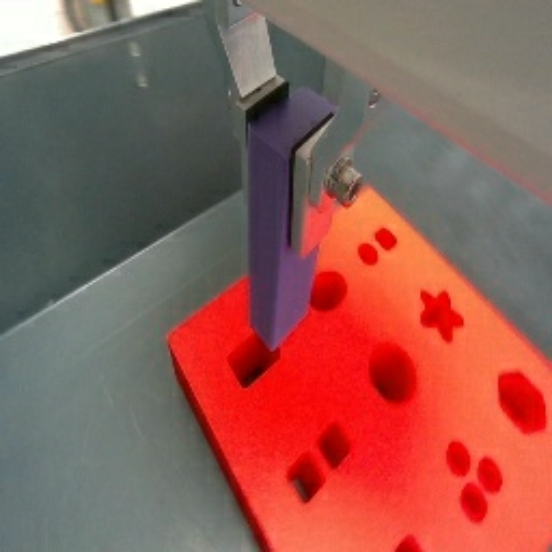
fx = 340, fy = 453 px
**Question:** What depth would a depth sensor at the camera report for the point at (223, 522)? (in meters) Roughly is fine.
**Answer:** 0.24 metres.

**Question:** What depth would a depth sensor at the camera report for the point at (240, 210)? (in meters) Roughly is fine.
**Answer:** 0.38 metres.

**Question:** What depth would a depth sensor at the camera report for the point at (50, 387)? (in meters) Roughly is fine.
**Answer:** 0.27 metres.

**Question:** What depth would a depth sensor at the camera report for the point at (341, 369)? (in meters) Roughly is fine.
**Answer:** 0.24 metres.

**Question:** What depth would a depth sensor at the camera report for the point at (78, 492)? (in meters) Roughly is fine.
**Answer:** 0.24 metres.

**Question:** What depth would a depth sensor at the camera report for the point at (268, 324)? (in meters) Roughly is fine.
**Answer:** 0.18 metres.

